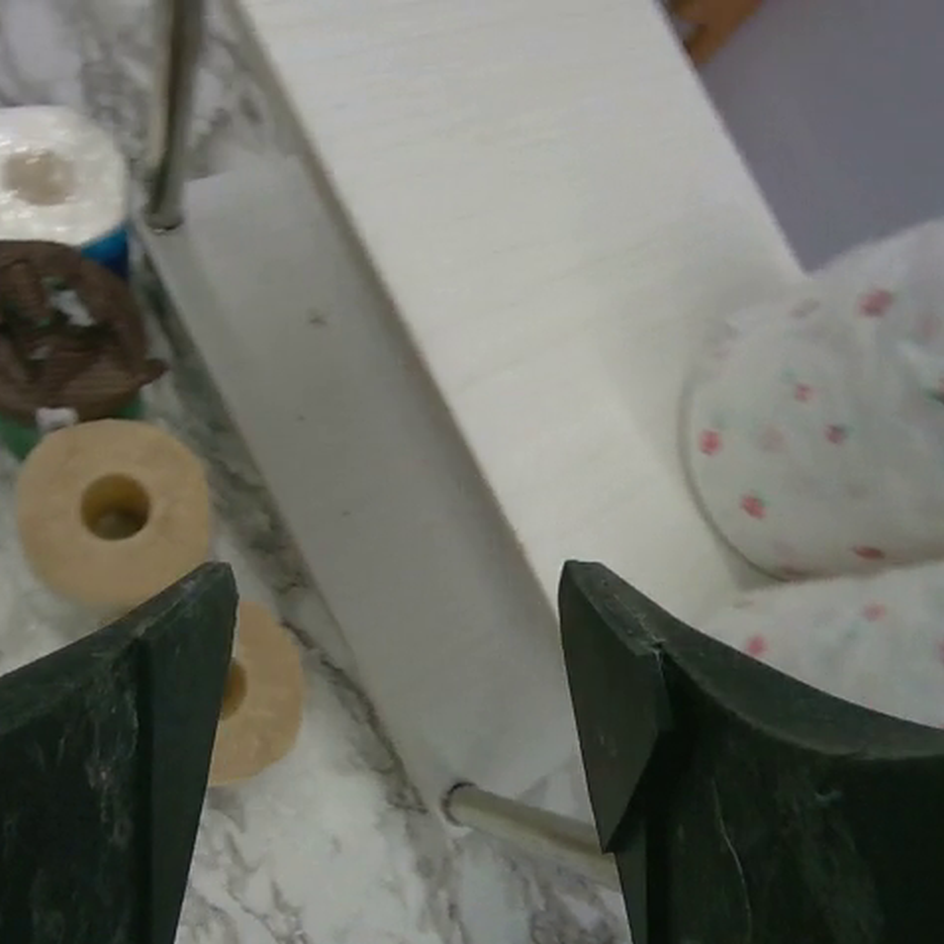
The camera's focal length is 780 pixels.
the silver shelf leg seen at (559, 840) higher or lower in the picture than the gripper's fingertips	lower
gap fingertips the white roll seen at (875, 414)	15.8cm
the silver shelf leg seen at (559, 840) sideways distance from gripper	7.0cm right
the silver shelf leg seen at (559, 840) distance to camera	38.8cm
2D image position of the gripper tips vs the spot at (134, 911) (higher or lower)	higher
